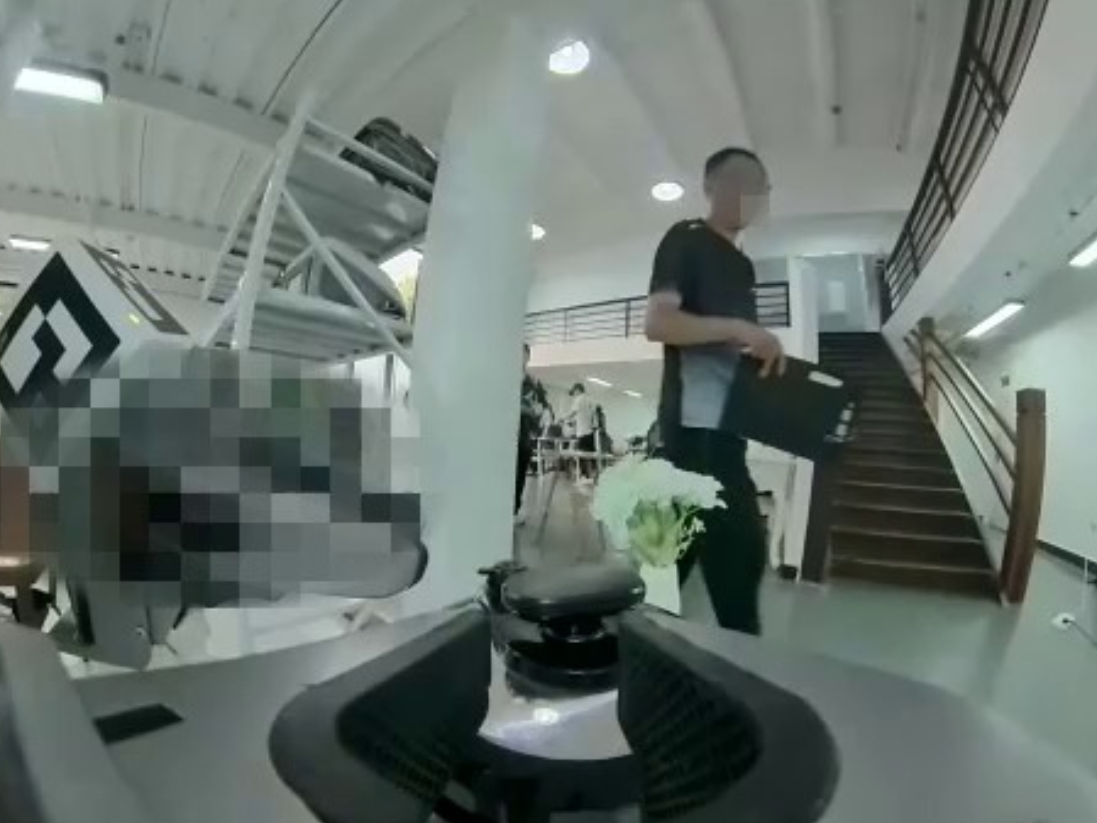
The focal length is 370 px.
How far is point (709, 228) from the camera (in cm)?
103.4
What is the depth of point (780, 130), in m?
4.553
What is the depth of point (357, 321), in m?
1.024
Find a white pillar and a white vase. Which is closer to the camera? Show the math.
White pillar: at (477, 272), depth ≈ 96.9 cm
White vase: at (660, 584), depth ≈ 47.4 cm
Comparison: 47.4 < 96.9
Answer: white vase
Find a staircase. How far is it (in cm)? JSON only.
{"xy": [895, 514], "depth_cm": 212.4}
